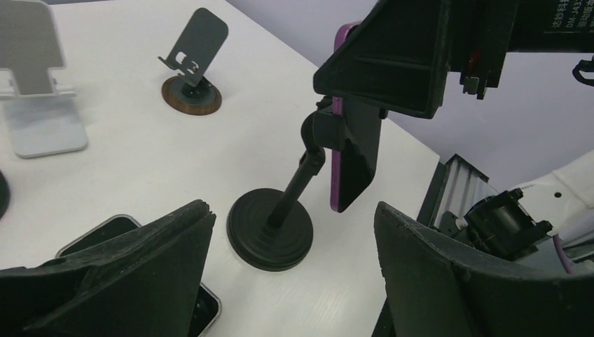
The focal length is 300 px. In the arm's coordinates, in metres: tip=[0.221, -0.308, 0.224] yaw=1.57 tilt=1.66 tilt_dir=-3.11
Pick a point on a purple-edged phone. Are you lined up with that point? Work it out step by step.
Purple-edged phone: at (355, 159)
Going straight down, the gripper lands at: (214, 332)
Offset right in the picture ≈ 0.061 m
Offset up in the picture ≈ 0.084 m
Picture right, in the arm's axes = (cos(yaw), sin(yaw)) = (cos(1.57), sin(1.57)) = (0.001, 1.000)
Picture up, in the arm's axes = (-sin(yaw), cos(yaw)) = (-1.000, 0.001)
Move = offset right · picture right + offset up · picture up = 0.061 · (0.001, 1.000) + 0.084 · (-1.000, 0.001) = (-0.084, 0.061) m
Goal = tip + move = (0.221, -0.308) + (-0.084, 0.061) = (0.137, -0.247) m
Distance to move = √((-0.084)² + 0.061²) = 0.104 m
Lined up (within 0.02 m)? 0.104 ≥ 0.02, so no
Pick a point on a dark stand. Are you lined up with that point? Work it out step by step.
Dark stand: at (269, 220)
Going straight down, the gripper lands at: (214, 332)
Offset right in the picture ≈ 0.038 m
Offset up in the picture ≈ 0.129 m
Picture right, in the arm's axes = (cos(yaw), sin(yaw)) = (cos(1.57), sin(1.57)) = (0.001, 1.000)
Picture up, in the arm's axes = (-sin(yaw), cos(yaw)) = (-1.000, 0.001)
Move = offset right · picture right + offset up · picture up = 0.038 · (0.001, 1.000) + 0.129 · (-1.000, 0.001) = (-0.129, 0.038) m
Goal = tip + move = (0.221, -0.308) + (-0.129, 0.038) = (0.092, -0.270) m
Distance to move = √((-0.129)² + 0.038²) = 0.134 m
Lined up (within 0.02 m)? 0.134 ≥ 0.02, so no
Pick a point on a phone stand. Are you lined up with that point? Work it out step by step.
Phone stand: at (190, 94)
Going straight down, the gripper lands at: (214, 332)
Offset right in the picture ≈ -0.111 m
Offset up in the picture ≈ 0.329 m
Picture right, in the arm's axes = (cos(yaw), sin(yaw)) = (cos(1.57), sin(1.57)) = (0.001, 1.000)
Picture up, in the arm's axes = (-sin(yaw), cos(yaw)) = (-1.000, 0.001)
Move = offset right · picture right + offset up · picture up = -0.111 · (0.001, 1.000) + 0.329 · (-1.000, 0.001) = (-0.329, -0.111) m
Goal = tip + move = (0.221, -0.308) + (-0.329, -0.111) = (-0.108, -0.419) m
Distance to move = √((-0.329)² + (-0.111)²) = 0.347 m
Lined up (within 0.02 m)? 0.347 ≥ 0.02, so no
